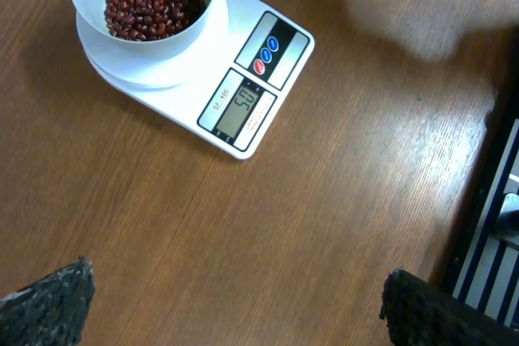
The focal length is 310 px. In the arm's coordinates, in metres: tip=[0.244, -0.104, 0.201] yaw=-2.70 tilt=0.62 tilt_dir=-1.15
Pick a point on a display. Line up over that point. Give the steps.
Display: at (239, 109)
Spot straight below the gripper: (239, 242)
Offset right in the picture ≈ -0.002 m
Offset up in the picture ≈ 0.130 m
Picture right, in the arm's axes = (cos(yaw), sin(yaw)) = (cos(-2.70), sin(-2.70)) = (-0.904, -0.427)
Picture up, in the arm's axes = (-sin(yaw), cos(yaw)) = (0.427, -0.904)
Move = offset right × picture right + offset up × picture up = -0.002 × (-0.904, -0.427) + 0.130 × (0.427, -0.904) = (0.057, -0.117) m
Goal = tip + move = (0.244, -0.104) + (0.057, -0.117) = (0.301, -0.221) m
Distance to move = √(0.057² + (-0.117)²) = 0.130 m
Lined up already (within 0.02 m)? 0.130 ≥ 0.02, so no
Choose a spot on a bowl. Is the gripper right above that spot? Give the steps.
Bowl: at (167, 47)
Spot straight below the gripper: (239, 242)
Offset right in the picture ≈ -0.061 m
Offset up in the picture ≈ 0.163 m
Picture right, in the arm's axes = (cos(yaw), sin(yaw)) = (cos(-2.70), sin(-2.70)) = (-0.904, -0.427)
Picture up, in the arm's axes = (-sin(yaw), cos(yaw)) = (0.427, -0.904)
Move = offset right × picture right + offset up × picture up = -0.061 × (-0.904, -0.427) + 0.163 × (0.427, -0.904) = (0.125, -0.121) m
Goal = tip + move = (0.244, -0.104) + (0.125, -0.121) = (0.369, -0.225) m
Distance to move = √(0.125² + (-0.121)²) = 0.174 m
Lined up (within 0.02 m)? 0.174 ≥ 0.02, so no
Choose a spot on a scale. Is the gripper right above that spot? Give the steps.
Scale: at (218, 86)
Spot straight below the gripper: (239, 242)
Offset right in the picture ≈ -0.022 m
Offset up in the picture ≈ 0.151 m
Picture right, in the arm's axes = (cos(yaw), sin(yaw)) = (cos(-2.70), sin(-2.70)) = (-0.904, -0.427)
Picture up, in the arm's axes = (-sin(yaw), cos(yaw)) = (0.427, -0.904)
Move = offset right × picture right + offset up × picture up = -0.022 × (-0.904, -0.427) + 0.151 × (0.427, -0.904) = (0.084, -0.127) m
Goal = tip + move = (0.244, -0.104) + (0.084, -0.127) = (0.328, -0.231) m
Distance to move = √(0.084² + (-0.127)²) = 0.152 m
Lined up (within 0.02 m)? 0.152 ≥ 0.02, so no
